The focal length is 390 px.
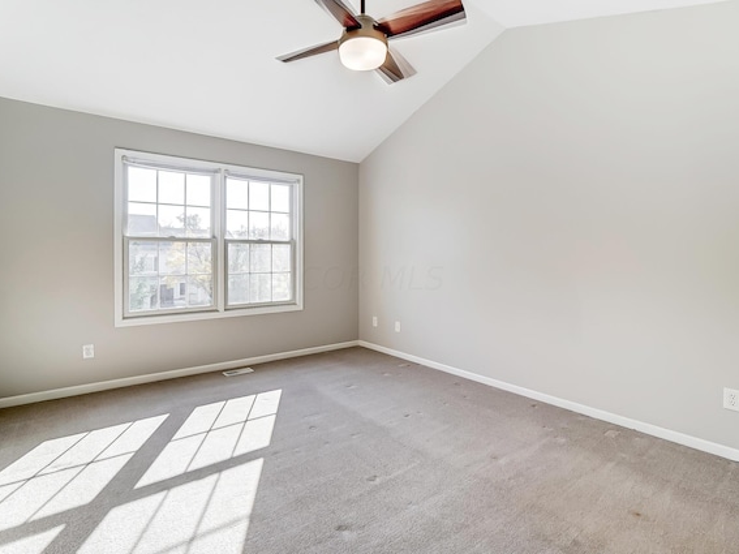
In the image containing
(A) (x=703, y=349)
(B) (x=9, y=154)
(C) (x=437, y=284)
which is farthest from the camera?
(C) (x=437, y=284)

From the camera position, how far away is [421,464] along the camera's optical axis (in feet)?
7.65

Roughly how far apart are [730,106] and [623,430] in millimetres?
2226

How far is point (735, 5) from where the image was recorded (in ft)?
7.84

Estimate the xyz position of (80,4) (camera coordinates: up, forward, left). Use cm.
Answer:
(180, 250, 191)

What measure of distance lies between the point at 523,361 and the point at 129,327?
3.68m

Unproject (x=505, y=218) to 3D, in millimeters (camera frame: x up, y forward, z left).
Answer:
(546, 3622, -1256)

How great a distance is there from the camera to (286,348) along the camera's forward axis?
471cm

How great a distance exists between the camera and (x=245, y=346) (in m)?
4.39

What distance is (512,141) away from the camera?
3.54 m

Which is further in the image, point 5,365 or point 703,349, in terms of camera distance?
point 5,365

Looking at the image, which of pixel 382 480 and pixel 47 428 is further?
pixel 47 428

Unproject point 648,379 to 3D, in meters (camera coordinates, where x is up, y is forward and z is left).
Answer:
(-0.73, 2.80, -1.98)

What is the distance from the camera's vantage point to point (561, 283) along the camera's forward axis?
3248 mm

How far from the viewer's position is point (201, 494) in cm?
198

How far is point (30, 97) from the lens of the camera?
3063mm

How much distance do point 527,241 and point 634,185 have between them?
0.88 metres

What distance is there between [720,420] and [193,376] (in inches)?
169

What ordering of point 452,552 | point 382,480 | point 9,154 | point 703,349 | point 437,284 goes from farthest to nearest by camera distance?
point 437,284 > point 9,154 > point 703,349 > point 382,480 > point 452,552

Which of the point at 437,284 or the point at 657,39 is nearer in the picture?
the point at 657,39

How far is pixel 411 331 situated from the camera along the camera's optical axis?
4.60 m

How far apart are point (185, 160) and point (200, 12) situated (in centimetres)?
150

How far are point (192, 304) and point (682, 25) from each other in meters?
4.60
